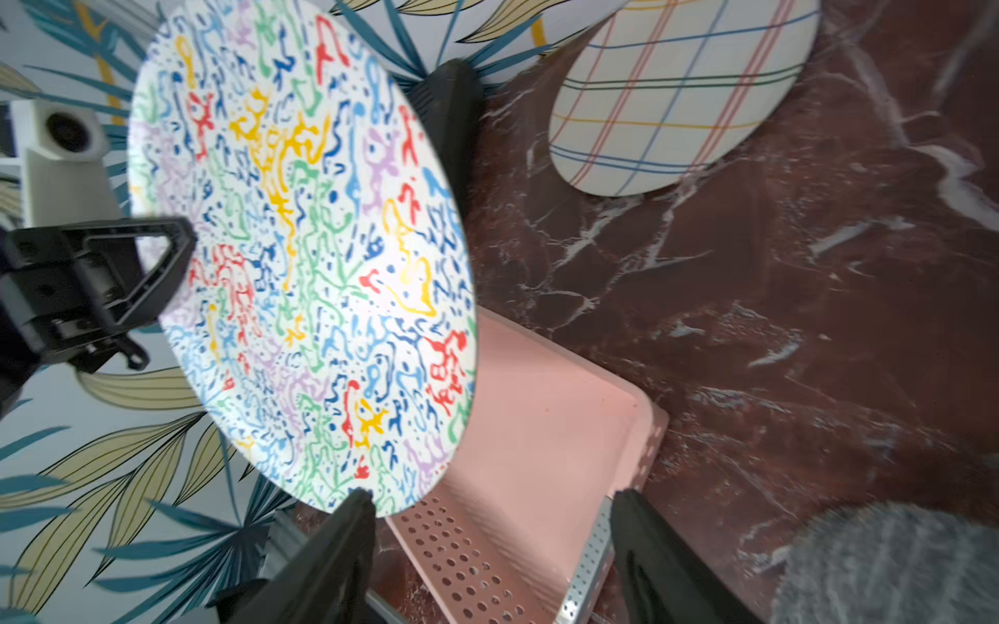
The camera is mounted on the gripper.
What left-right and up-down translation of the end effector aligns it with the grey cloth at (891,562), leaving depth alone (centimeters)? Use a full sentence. Getting the TCP in line with the grey cloth at (891,562) takes 17.3 centimetres right and 7.4 centimetres down.
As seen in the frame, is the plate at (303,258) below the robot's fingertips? No.
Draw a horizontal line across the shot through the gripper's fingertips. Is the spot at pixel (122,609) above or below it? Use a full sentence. The spot at pixel (122,609) appears below the gripper's fingertips in the shot.
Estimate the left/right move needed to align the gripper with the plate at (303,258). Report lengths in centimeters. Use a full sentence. The horizontal offset in the image from the tool tip to the plate at (303,258) is 9.5 centimetres left.
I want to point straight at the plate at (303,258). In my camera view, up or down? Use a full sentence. For the fingers to point right at the plate at (303,258), the wrist-cam view says move up.
